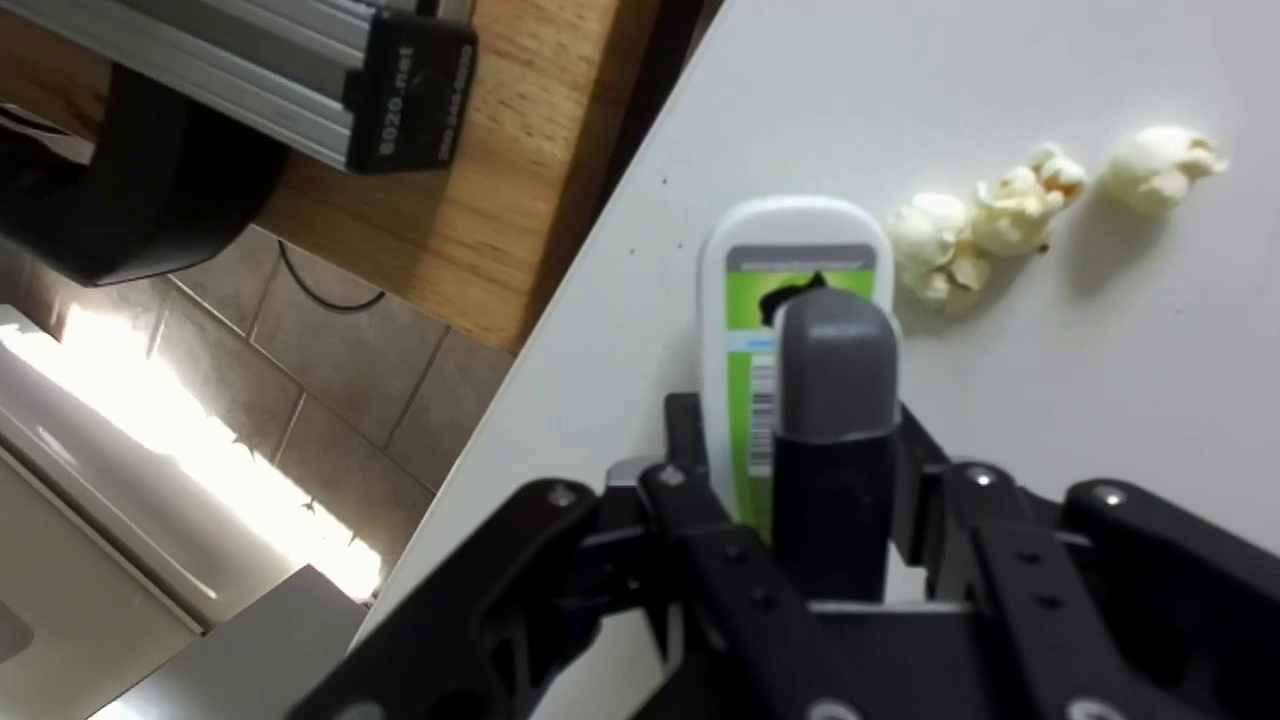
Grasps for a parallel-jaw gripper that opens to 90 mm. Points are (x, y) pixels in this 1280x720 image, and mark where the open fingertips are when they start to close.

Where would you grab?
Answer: [[1126, 259], [1185, 70]]

